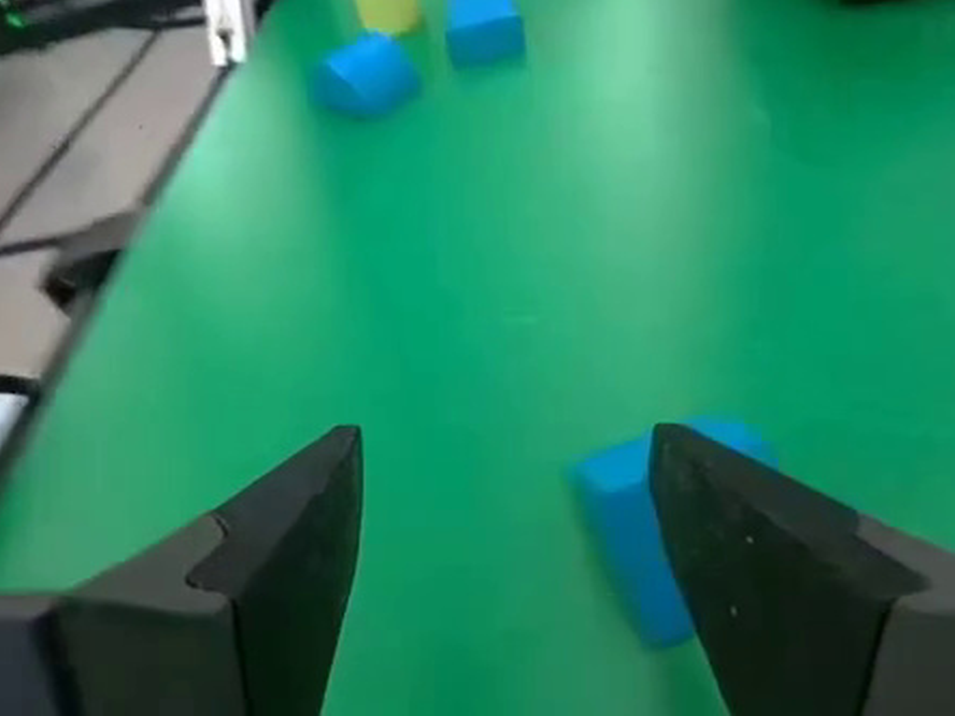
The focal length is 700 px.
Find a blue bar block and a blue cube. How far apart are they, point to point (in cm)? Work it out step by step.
Blue bar block: pixel (364, 78), depth ≈ 26.7 cm
Blue cube: pixel (485, 35), depth ≈ 28.1 cm
Gap in the image plane ≈ 5.2 cm
Depth gap = 28.1 - 26.7 = 1.4 cm
Straight-line distance = √(gap in the image plane² + depth gap²) = √(5.2² + 1.4²) = 5.4 cm
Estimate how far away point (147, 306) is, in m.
0.23
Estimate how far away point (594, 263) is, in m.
0.19
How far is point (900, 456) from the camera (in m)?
0.14
